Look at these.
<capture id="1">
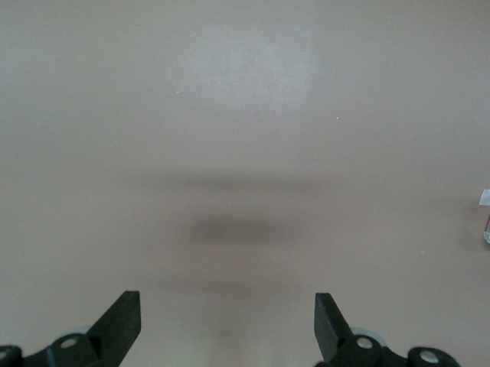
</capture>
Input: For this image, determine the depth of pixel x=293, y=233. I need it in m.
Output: 0.561 m
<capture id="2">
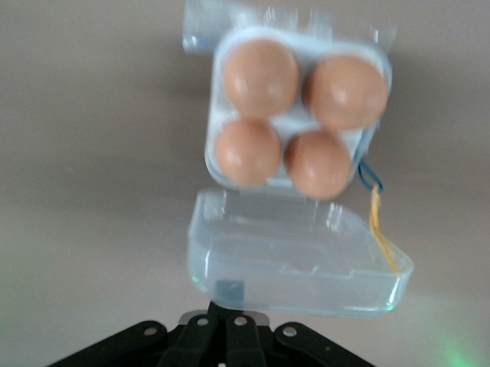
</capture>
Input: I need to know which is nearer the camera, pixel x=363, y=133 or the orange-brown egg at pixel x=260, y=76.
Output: the orange-brown egg at pixel x=260, y=76
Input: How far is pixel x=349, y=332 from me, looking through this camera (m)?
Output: 0.384 m
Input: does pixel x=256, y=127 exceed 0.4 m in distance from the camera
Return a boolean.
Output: false
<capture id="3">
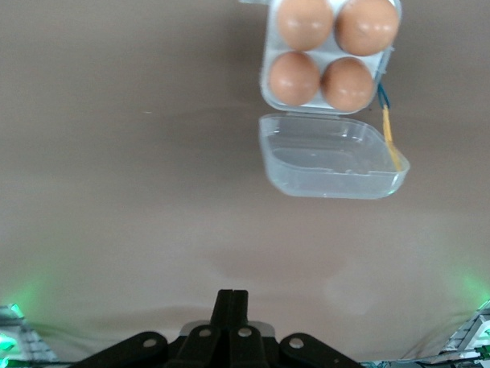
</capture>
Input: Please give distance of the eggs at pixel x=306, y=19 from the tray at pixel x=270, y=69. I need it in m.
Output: 0.049 m
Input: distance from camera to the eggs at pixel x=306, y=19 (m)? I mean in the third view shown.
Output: 0.211 m
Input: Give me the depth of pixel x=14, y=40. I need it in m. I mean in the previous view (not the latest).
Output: 0.182 m
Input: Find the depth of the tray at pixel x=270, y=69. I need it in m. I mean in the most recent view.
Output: 0.250 m
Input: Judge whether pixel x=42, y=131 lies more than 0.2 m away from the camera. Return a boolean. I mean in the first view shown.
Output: true
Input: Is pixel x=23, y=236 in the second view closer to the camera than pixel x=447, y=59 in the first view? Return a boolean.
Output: true
